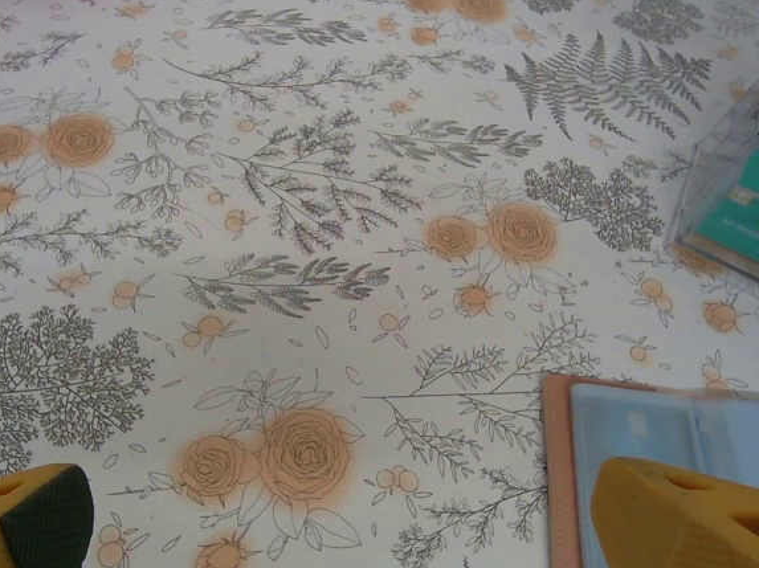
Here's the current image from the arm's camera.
how far is the teal credit card at column 730, row 224 off the gripper centerline, left or right?
A. 8.2 inches to the right
B. 8.2 inches to the left
A. 8.2 inches to the right
After going 6 inches forward, am I still short of the teal credit card at column 730, row 224?
A. No
B. Yes
B. Yes
